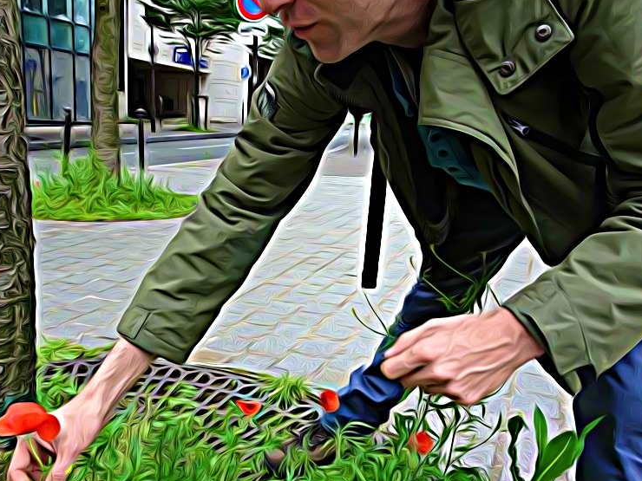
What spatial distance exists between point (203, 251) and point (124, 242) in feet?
17.0

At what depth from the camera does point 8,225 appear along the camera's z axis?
1720 millimetres

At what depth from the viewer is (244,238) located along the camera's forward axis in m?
1.73

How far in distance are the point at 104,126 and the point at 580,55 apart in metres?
7.46

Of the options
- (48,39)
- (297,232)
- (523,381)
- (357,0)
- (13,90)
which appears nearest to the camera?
(357,0)

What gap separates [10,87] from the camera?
171cm

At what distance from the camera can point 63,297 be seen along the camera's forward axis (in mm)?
4706

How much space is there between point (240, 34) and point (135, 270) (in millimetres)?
29589

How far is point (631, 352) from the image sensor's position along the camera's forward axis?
1416 millimetres

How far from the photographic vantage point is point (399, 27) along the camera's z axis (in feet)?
4.72

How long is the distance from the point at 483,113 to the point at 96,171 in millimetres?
7313

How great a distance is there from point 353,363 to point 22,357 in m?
2.20

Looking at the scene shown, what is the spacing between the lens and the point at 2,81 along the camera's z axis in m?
1.67

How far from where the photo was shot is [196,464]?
1.72m

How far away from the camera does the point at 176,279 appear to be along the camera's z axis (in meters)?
1.66

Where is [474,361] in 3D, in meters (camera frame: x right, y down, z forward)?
(0.23, 0.19, 1.10)

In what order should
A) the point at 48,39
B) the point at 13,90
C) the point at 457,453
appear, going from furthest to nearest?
the point at 48,39 → the point at 457,453 → the point at 13,90

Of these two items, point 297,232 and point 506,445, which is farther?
point 297,232

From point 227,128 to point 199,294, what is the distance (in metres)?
36.5

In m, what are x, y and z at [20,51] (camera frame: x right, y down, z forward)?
(-0.76, -0.48, 1.76)

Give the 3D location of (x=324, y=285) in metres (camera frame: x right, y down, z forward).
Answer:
(0.03, 0.34, 5.34)

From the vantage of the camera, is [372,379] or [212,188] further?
[372,379]

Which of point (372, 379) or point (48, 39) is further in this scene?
point (48, 39)
